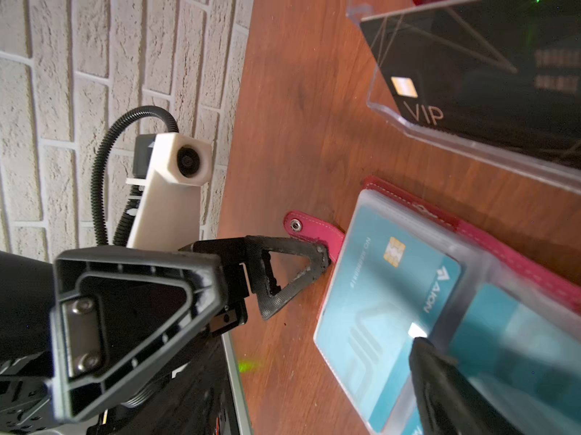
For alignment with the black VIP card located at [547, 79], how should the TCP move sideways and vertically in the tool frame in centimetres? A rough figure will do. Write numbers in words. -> Right five centimetres; up nine centimetres
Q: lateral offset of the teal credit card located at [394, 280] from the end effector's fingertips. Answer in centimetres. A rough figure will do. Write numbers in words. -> Right four centimetres
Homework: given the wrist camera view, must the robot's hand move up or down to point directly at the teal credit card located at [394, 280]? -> Up
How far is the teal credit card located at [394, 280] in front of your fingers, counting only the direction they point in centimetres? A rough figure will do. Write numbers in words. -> Two centimetres
